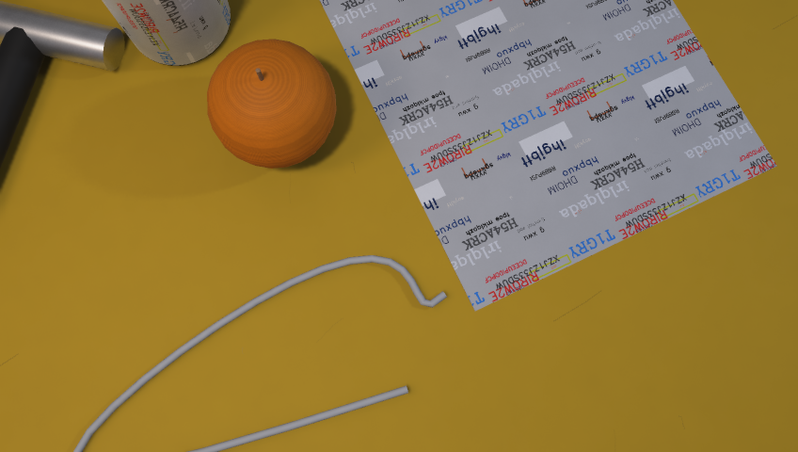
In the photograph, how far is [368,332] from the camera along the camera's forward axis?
16.49 inches

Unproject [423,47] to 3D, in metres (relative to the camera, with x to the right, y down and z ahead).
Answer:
(0.016, -0.115, 0.462)

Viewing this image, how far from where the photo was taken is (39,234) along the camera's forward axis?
1.420 ft

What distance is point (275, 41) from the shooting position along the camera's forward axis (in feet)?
1.312

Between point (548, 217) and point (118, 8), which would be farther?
point (548, 217)

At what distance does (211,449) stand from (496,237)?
0.670 ft

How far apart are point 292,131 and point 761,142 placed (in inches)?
11.45

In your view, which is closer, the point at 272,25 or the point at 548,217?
the point at 548,217

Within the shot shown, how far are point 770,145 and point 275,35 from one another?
32.2 cm

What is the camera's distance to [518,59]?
18.12 inches

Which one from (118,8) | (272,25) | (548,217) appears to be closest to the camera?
(118,8)

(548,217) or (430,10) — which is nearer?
(548,217)

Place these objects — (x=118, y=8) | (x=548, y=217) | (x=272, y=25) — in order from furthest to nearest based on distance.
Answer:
(x=272, y=25) → (x=548, y=217) → (x=118, y=8)

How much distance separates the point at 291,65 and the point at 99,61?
0.136 m

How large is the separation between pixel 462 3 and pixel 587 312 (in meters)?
0.215

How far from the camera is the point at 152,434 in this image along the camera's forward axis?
405mm

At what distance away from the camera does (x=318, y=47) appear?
463 mm

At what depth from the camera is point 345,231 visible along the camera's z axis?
0.433 m

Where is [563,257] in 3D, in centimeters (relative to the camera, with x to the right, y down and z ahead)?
(9.9, 1.9, 42.9)

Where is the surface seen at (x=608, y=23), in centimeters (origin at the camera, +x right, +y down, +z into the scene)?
(13.7, -13.2, 46.7)

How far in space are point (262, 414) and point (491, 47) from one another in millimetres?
268

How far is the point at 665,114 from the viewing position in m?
0.451

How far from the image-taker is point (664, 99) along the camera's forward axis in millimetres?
454
